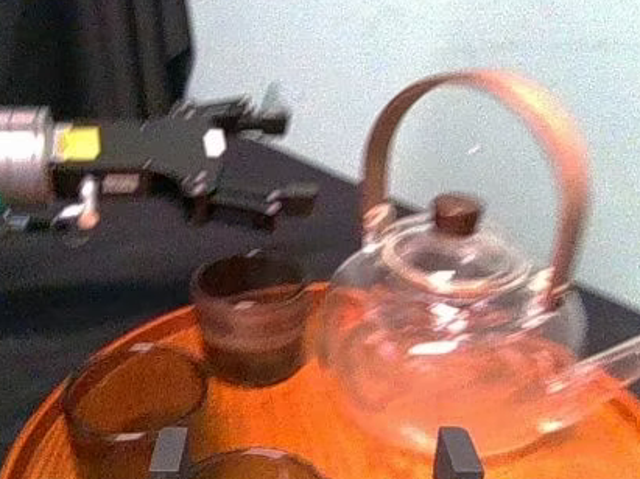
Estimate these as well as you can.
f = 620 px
Of the spot at 625,296 and the spot at 385,342, the one with the larger depth is the spot at 625,296.
The spot at 239,174 lies at roughly 0.744 m from the camera.
Between the spot at 293,417 and the spot at 267,145, the one more in the foreground is the spot at 293,417.
Weighing the spot at 175,81 against the spot at 354,299 for camera distance, the nearer is the spot at 354,299.
